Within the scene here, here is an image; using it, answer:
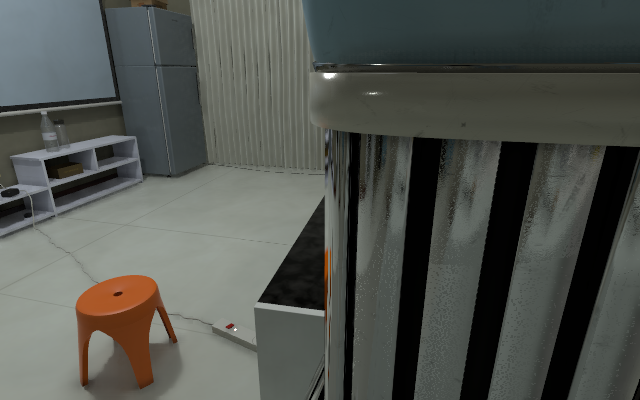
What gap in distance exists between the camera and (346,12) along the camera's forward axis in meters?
0.152

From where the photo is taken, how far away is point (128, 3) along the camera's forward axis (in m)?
3.323

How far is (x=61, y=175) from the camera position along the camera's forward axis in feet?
8.523

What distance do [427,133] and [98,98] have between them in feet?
11.603

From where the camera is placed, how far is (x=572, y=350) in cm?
16.4

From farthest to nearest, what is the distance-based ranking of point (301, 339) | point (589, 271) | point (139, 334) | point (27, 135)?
point (27, 135), point (139, 334), point (301, 339), point (589, 271)

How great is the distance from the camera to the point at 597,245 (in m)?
0.160

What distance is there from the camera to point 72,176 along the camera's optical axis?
2663 mm

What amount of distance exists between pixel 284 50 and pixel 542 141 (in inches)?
140.00

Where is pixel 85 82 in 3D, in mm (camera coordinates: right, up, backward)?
(-1850, 927, -2899)

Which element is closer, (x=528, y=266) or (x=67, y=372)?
(x=528, y=266)

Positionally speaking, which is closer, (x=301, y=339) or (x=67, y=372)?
(x=301, y=339)

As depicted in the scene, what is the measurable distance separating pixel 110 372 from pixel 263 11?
309.3 centimetres

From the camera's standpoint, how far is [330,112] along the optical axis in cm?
15.5

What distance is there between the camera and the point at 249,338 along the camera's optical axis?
1.332 meters

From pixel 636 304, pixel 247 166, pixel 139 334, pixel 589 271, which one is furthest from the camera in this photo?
pixel 247 166

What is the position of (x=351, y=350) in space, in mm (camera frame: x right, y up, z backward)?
(18, -87, -212)

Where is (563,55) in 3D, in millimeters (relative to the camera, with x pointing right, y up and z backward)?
(90, 53, -136)

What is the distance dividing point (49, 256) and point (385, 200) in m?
2.384

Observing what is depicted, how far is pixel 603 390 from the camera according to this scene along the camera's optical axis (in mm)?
158

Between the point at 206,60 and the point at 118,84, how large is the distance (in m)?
0.835

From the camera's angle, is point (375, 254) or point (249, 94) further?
point (249, 94)
